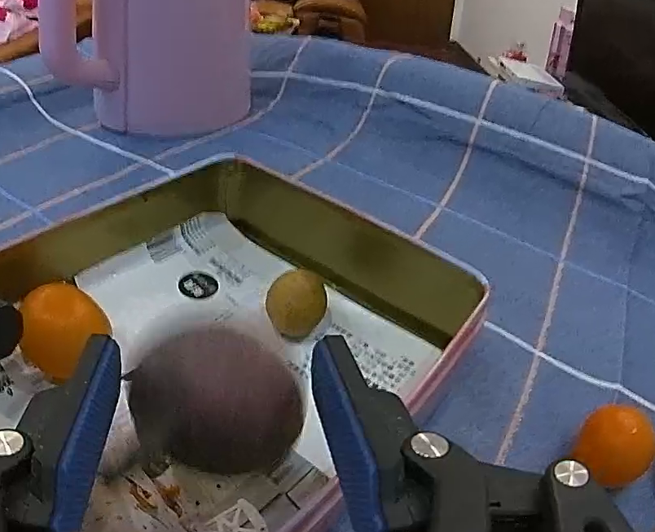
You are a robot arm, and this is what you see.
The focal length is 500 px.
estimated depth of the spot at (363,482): 3.1 inches
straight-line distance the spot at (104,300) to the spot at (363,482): 6.6 inches
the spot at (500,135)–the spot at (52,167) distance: 12.7 inches
